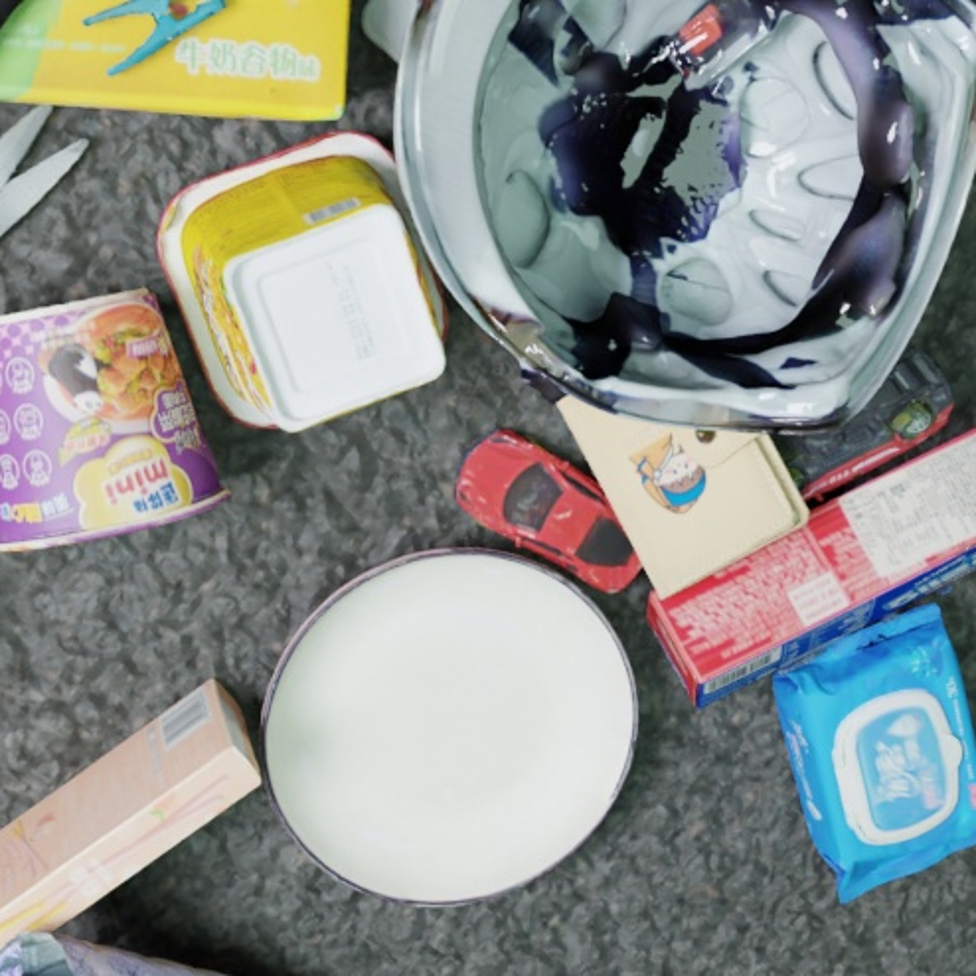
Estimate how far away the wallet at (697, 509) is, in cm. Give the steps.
Endpoints: (568, 396), (672, 595)
Real size ≈ 10.7 cm
Size in the image = √((672 - 568)² + (595 - 396)²) = 225 px
Focal length ≈ 1810 px
Distance = focal length × real size / size in the image = 1810 × 10.7 / 225 = 86.1 cm
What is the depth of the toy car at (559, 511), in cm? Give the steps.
Endpoints: (461, 464), (641, 569)
Real size ≈ 10.2 cm
Size in the image = √((641 - 461)² + (569 - 464)²) = 208 px
Distance = focal length × real size / size in the image = 1810 × 10.2 / 208 = 88.8 cm
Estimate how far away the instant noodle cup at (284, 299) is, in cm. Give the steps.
Endpoints: (257, 160), (350, 413)
Real size ≈ 11.7 cm
Size in the image = √((350 - 257)² + (413 - 160)²) = 270 px
Distance = focal length × real size / size in the image = 1810 × 11.7 / 270 = 78.4 cm
